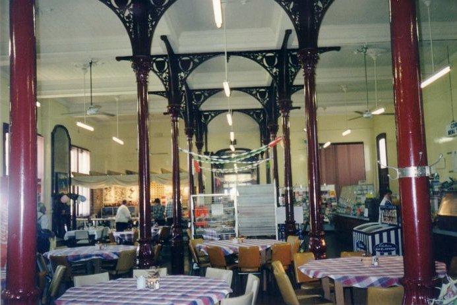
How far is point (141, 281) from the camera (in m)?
4.520
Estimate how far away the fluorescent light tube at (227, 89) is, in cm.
947.7
